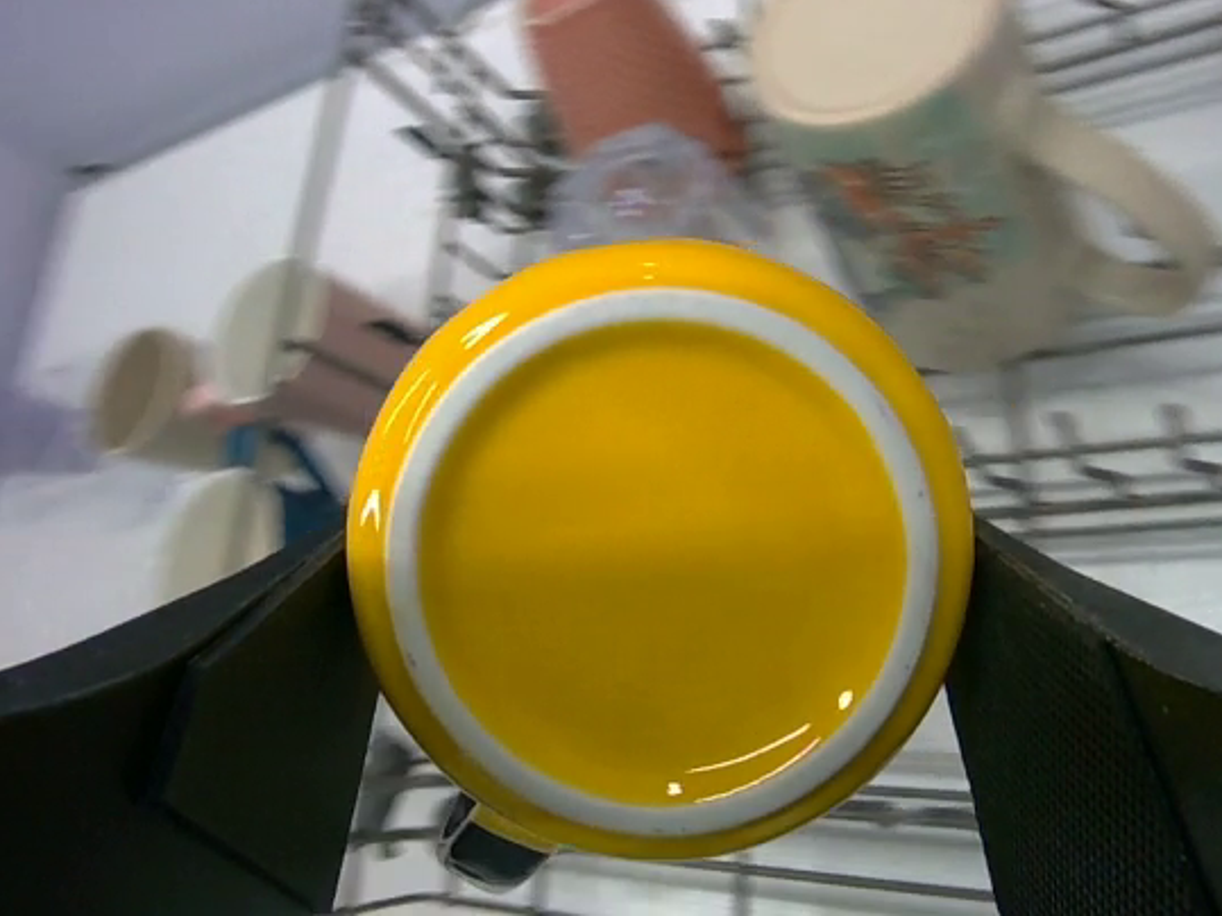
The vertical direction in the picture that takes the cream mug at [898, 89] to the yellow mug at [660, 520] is down.
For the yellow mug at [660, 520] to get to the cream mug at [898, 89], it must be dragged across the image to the right.
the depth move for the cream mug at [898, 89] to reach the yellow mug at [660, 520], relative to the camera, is closer
